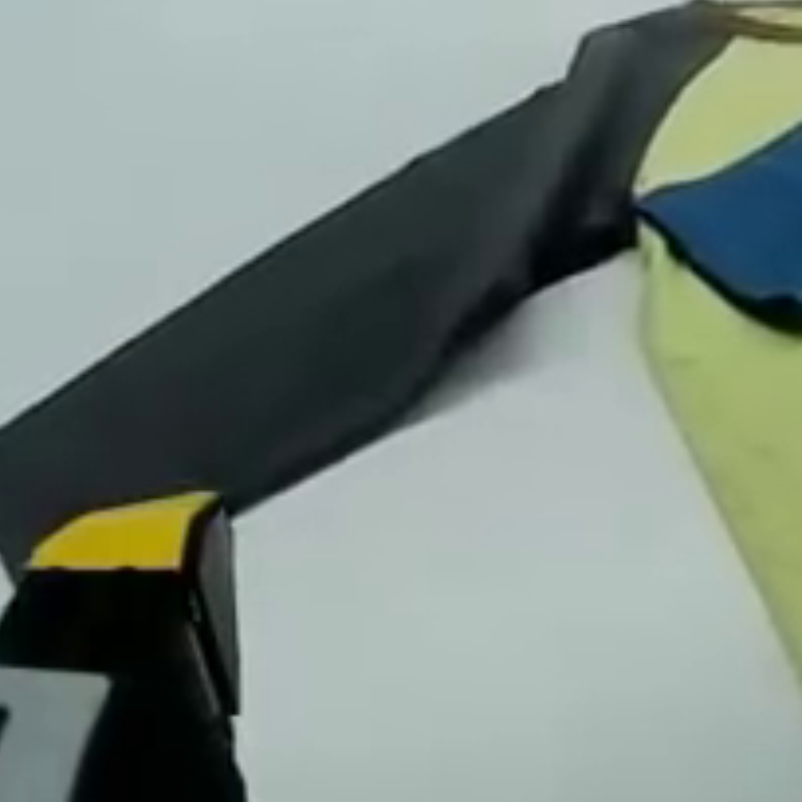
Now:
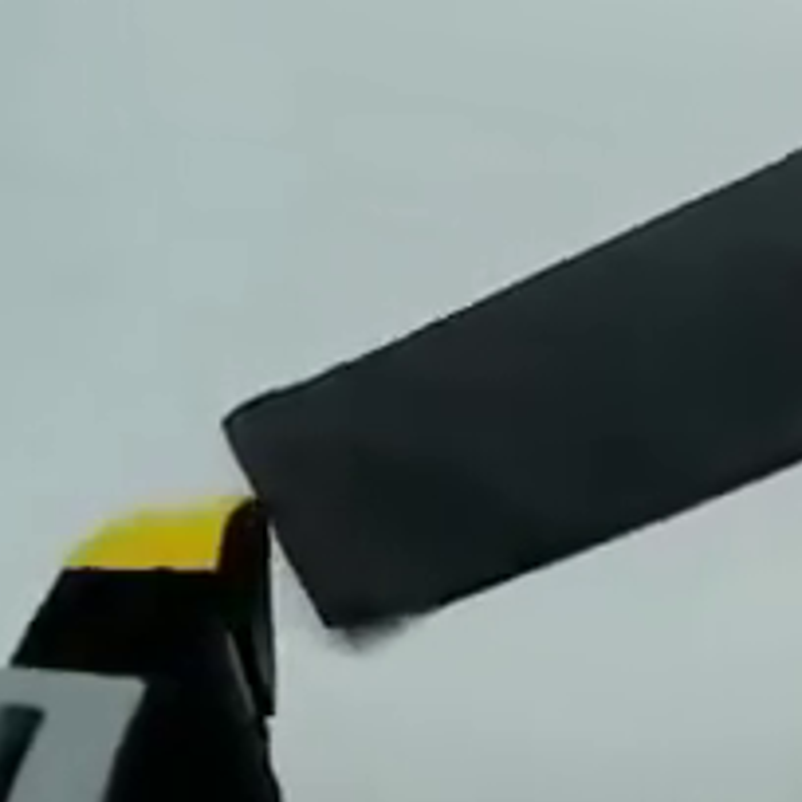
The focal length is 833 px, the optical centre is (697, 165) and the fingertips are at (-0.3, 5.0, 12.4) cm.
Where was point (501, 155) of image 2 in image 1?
[197, 188]
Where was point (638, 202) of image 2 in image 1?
[297, 210]
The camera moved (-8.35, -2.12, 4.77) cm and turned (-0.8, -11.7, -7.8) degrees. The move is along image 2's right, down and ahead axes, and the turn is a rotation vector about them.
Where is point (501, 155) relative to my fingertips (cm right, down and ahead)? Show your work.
Same point in image 1: (197, 188)
Lens distortion: too large to triangulate
Estimated depth ≈ 34.4 cm
Right of the camera ≈ -8.3 cm
Down from the camera ≈ -0.4 cm
Offset = (right, down, depth) − fingertips = (-8.3, -0.4, 34.4) − (-0.3, 5.0, 12.4) = (-8.0, -5.4, 22.0) cm
Between the fingers? no
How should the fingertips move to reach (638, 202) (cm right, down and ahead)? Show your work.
Same point in image 1: (297, 210)
Lens distortion: too large to triangulate
Estimated depth ≈ 32.2 cm
Right of the camera = (x − centre x) × depth / focal length = (638 − 697) × 32.2 / 833 = -2.3 cm
Down from the camera = (y − centre y) × depth / focal length = (202 − 165) × 32.2 / 833 = 1.4 cm
Offset = (right, down, depth) − fingertips = (-2.3, 1.4, 32.2) − (-0.3, 5.0, 12.4) = (-2.0, -3.6, 19.8) cm
Between the fingers? no
